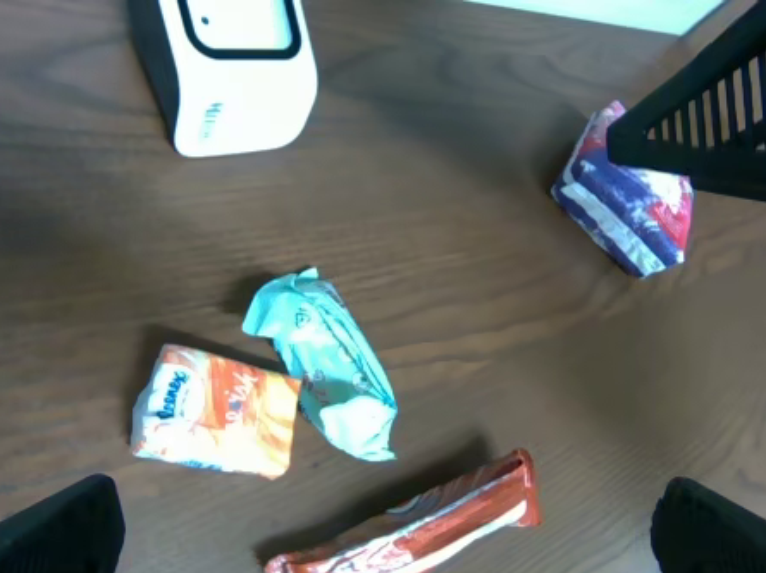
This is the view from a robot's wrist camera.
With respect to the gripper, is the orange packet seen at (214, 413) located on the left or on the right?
Left.
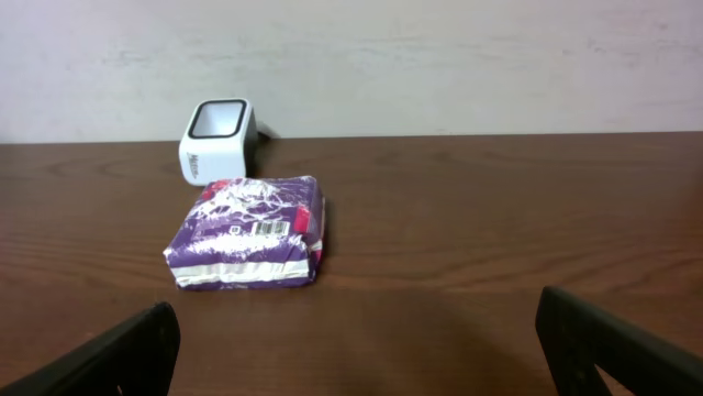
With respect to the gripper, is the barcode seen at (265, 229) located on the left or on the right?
Left.
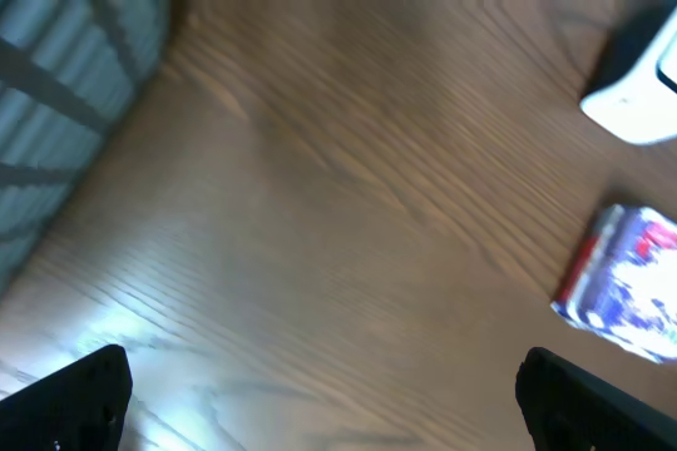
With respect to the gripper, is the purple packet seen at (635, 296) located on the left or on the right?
Right.
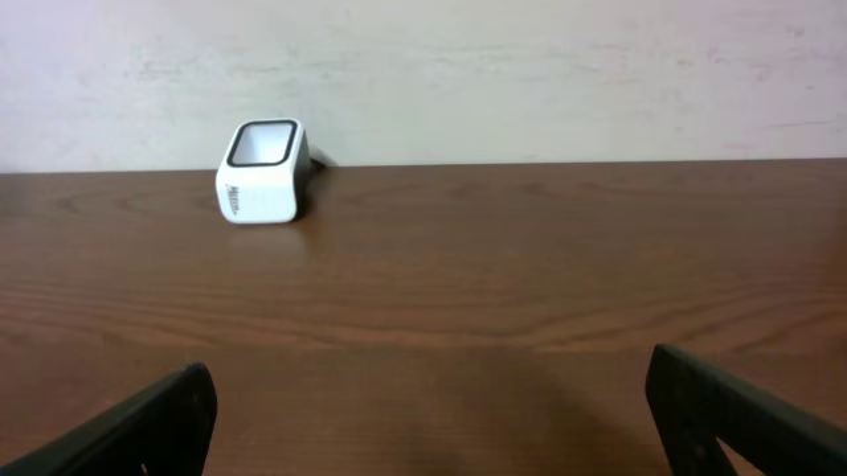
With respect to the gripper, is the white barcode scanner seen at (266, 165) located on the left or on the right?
Left.
